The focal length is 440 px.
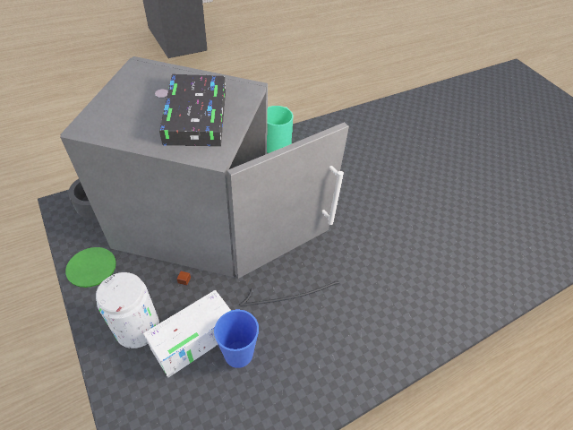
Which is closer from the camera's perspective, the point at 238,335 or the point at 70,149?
the point at 70,149

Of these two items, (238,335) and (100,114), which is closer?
(100,114)

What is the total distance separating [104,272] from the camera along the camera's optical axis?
3.117 feet

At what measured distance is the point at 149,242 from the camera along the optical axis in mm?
934

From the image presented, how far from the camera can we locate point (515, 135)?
132.7 centimetres

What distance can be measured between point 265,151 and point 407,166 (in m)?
0.443

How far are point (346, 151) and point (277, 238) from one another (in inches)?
16.81

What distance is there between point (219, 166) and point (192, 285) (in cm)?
33.3

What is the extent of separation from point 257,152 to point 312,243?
24.6 centimetres

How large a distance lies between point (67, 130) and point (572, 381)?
1922mm

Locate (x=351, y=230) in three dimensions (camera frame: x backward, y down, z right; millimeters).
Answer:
(-1058, 38, 159)

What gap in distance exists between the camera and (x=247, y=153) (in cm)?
102.3

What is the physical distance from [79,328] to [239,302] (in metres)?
0.311

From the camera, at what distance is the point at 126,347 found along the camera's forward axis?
84.6 centimetres

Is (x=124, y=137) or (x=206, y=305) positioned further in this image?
(x=206, y=305)

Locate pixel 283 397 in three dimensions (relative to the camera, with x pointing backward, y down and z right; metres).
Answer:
(-0.803, 0.335, -0.005)

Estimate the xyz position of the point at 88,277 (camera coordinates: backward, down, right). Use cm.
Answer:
(-94.2, 13.1, -41.5)

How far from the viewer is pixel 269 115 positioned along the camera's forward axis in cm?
120.6

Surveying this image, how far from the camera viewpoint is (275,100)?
2.713 m

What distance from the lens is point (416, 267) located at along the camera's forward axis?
3.274 ft

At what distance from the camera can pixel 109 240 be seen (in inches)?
38.12
